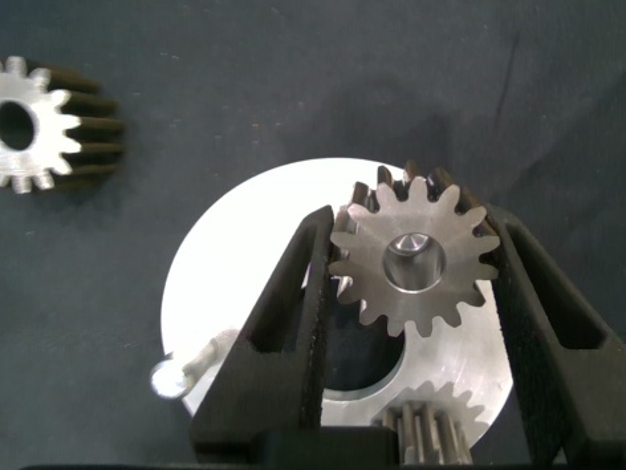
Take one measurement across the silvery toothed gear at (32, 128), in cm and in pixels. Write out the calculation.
Physical size ≈ 4.1 cm
Endpoints: (29, 191), (36, 63)
Apparent size = √((36 - 29)² + (191 - 63)²) = 128 px
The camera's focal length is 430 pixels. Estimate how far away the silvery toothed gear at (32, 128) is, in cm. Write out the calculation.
Depth = focal length · physical size / apparent size = 430 · 4.1 / 128 = 13.8 cm
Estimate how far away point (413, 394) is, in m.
0.166
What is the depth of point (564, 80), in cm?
14.7
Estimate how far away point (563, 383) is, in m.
0.071
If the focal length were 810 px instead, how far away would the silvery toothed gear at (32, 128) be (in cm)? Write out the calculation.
Depth = focal length · physical size / apparent size = 810 · 4.1 / 128 = 25.9 cm
